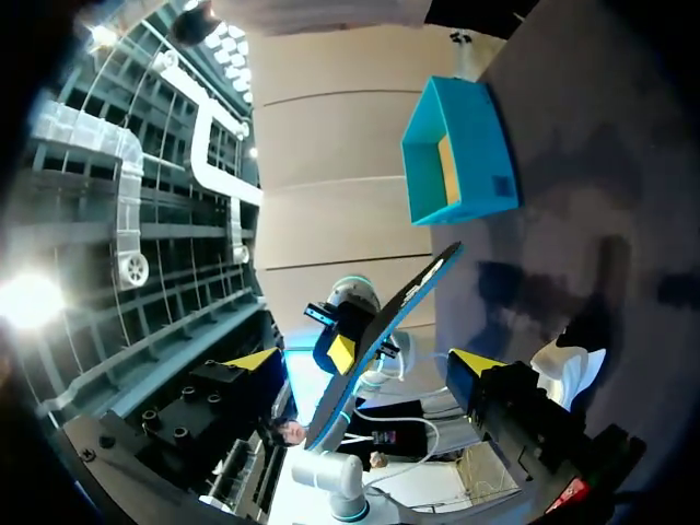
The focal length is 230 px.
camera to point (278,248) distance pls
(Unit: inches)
Around 65.8 inches
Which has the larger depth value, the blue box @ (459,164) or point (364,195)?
Point (364,195)
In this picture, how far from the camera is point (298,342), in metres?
Around 2.095 metres
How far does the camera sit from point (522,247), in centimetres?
Around 38.1 centimetres
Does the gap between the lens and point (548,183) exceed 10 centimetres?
Yes
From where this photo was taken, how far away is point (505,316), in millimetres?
Around 455 millimetres
